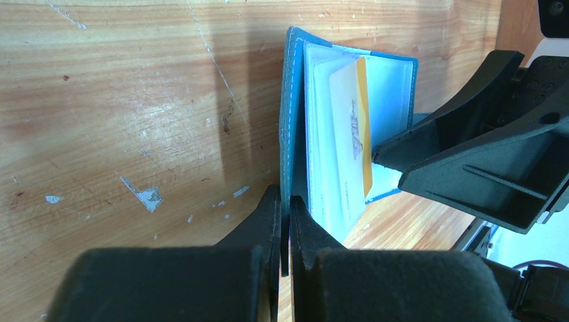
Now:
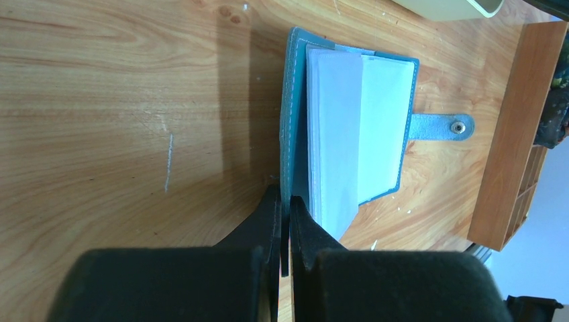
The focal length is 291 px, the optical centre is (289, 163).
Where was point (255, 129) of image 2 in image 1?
moved
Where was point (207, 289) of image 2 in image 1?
on the gripper
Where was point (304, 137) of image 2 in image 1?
moved
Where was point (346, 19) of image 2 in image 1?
[110, 32]
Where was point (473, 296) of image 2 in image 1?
on the gripper
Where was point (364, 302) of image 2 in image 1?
on the gripper
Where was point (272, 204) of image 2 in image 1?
on the gripper
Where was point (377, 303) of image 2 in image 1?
on the gripper
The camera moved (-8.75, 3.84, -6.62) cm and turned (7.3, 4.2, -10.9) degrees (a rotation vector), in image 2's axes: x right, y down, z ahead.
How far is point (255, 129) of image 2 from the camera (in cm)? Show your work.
Match in image 1: it moved, so can't triangulate
Depth: about 13.5 cm
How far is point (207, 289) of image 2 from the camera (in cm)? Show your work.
Match in image 1: it moves with the camera, so can't triangulate
Depth: about 3.2 cm
